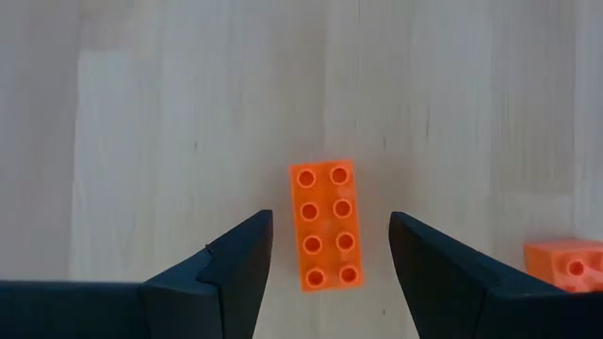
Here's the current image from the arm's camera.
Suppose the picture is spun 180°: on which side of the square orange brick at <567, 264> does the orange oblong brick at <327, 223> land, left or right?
right
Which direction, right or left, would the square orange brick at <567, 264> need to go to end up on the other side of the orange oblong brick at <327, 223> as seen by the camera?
left
